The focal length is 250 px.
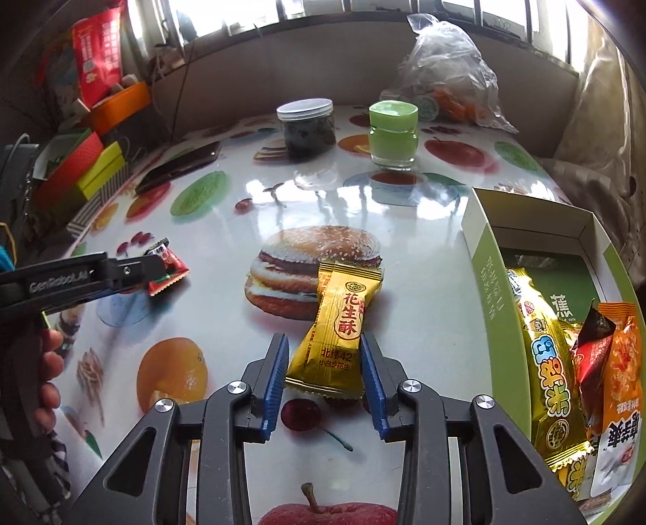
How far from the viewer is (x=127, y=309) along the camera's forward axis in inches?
6.69

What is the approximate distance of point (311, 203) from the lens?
8.43 inches

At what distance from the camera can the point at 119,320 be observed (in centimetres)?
16.4

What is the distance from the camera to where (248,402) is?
7.3cm

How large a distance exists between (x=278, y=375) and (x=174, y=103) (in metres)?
0.688

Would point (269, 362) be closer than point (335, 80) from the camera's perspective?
Yes

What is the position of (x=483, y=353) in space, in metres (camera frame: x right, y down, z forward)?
(0.091, 0.044, 0.114)

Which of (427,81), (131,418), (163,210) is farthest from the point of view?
(427,81)

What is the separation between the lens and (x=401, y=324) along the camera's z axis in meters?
0.135

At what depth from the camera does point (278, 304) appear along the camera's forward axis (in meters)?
0.154

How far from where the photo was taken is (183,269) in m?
0.177

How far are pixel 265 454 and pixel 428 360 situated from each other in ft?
0.324

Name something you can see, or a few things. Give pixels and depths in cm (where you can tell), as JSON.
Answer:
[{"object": "green snack box", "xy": [485, 259], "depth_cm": 12.7}, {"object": "yellow snack packet", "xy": [339, 329], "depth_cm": 11.6}, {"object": "red packet", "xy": [168, 269]}]

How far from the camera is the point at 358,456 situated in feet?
0.312

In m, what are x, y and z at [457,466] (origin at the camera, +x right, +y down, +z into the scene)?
(0.067, 0.094, 0.081)

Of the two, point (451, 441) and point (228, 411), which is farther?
point (451, 441)

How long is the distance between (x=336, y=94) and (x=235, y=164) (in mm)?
306

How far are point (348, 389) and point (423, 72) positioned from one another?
1.417 feet
